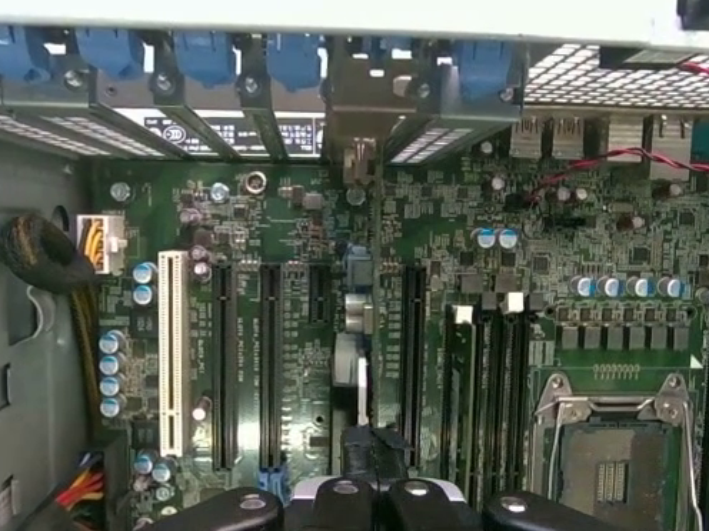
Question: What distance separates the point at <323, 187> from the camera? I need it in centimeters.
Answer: 24.3 centimeters

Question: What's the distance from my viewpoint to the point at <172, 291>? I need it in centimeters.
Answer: 22.8 centimeters

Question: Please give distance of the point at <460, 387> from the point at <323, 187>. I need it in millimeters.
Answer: 107 millimeters

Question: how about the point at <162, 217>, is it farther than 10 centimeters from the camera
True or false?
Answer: true

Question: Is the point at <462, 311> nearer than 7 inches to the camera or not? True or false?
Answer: false

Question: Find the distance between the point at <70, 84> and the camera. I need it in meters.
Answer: 0.127 meters

